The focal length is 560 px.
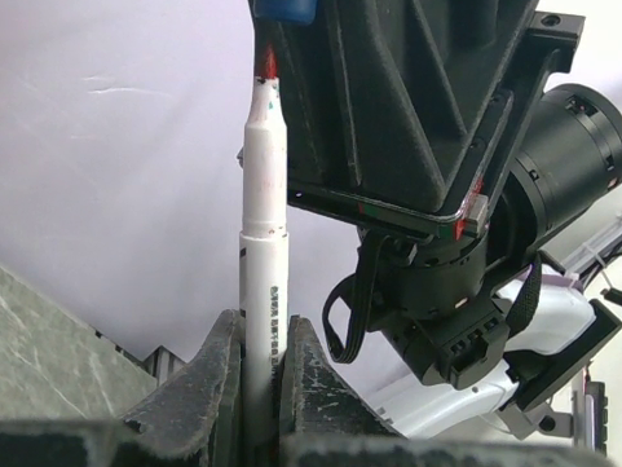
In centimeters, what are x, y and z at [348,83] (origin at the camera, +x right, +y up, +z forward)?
(0.8, 3.3, 12.4)

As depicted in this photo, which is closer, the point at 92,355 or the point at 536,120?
the point at 536,120

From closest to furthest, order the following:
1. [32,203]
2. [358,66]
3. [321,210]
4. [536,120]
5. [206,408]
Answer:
[206,408]
[358,66]
[321,210]
[536,120]
[32,203]

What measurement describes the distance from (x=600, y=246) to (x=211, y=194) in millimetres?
495

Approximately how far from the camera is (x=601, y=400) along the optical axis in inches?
24.37

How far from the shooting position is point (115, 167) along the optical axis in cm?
59.8

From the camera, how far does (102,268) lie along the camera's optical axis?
0.635m

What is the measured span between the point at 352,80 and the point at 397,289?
14.4 cm

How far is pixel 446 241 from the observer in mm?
212

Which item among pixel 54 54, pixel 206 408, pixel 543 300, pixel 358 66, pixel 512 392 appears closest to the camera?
pixel 206 408

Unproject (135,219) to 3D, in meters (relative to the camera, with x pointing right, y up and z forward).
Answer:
(-0.197, 0.015, 0.622)

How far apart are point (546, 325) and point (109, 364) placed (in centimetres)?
42.9

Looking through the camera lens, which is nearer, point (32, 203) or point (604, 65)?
point (32, 203)

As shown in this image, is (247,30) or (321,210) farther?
(247,30)

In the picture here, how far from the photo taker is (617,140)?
24.9 centimetres

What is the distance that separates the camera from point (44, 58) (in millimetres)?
548

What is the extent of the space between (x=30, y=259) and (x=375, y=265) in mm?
511

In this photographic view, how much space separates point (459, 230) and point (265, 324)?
0.071 metres

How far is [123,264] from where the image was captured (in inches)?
25.14

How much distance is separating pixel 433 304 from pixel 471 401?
9.23 inches

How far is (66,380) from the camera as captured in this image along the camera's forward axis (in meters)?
0.506

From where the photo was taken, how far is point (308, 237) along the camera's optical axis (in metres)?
0.668

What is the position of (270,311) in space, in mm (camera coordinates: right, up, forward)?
(-8, -15, 109)
